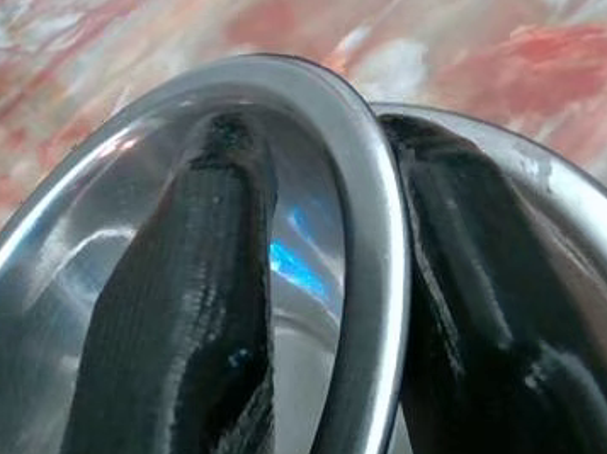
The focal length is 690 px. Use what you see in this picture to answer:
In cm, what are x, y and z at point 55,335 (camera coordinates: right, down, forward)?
(-5.6, 2.5, 15.1)

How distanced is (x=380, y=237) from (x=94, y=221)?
0.097m

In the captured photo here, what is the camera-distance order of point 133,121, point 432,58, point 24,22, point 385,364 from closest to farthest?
1. point 385,364
2. point 133,121
3. point 432,58
4. point 24,22

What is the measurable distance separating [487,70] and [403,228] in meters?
0.171

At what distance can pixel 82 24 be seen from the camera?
507 millimetres

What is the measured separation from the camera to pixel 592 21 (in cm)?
22.0

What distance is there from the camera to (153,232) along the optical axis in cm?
6.8

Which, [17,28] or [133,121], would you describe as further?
[17,28]

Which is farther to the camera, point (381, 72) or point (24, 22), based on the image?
point (24, 22)

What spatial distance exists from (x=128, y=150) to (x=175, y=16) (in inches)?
11.66

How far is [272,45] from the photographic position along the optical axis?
12.48 inches

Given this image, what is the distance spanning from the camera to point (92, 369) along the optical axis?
0.061m

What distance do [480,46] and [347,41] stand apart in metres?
0.064

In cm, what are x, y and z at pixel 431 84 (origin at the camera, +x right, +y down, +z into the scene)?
(4.3, -4.9, 23.8)

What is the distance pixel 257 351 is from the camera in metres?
0.061

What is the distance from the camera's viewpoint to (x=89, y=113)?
1.229 feet

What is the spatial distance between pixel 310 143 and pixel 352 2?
0.749 ft

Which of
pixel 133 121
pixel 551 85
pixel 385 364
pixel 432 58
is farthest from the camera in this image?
pixel 432 58

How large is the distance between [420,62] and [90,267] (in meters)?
0.149

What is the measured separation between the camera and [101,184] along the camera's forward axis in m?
0.148

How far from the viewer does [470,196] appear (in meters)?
0.072

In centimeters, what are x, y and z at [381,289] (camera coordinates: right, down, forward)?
(0.8, 0.6, 7.0)

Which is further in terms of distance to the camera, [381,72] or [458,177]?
[381,72]
